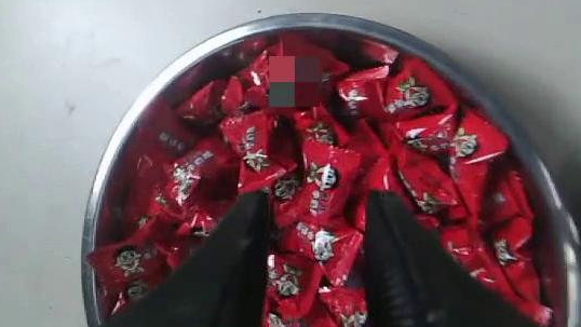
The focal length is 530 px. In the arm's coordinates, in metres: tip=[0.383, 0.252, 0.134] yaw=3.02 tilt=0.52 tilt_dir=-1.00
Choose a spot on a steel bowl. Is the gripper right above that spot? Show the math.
Steel bowl: at (203, 64)
Where the gripper would land: (414, 168)
Gap right in the picture ≈ -0.107 m
Gap up in the picture ≈ 0.049 m
Picture right, in the arm's axes = (cos(yaw), sin(yaw)) = (cos(3.02), sin(3.02)) = (-0.993, 0.121)
Picture up, in the arm's axes = (-sin(yaw), cos(yaw)) = (-0.121, -0.993)
Move = gap right × picture right + gap up × picture up = -0.107 × (-0.993, 0.121) + 0.049 × (-0.121, -0.993) = (0.100, -0.062) m
Target = tip + move = (0.383, 0.252) + (0.100, -0.062) = (0.483, 0.190) m
Length of the move = √(0.100² + (-0.062)²) = 0.118 m
Lined up (within 0.02 m)? 0.118 ≥ 0.02, so no
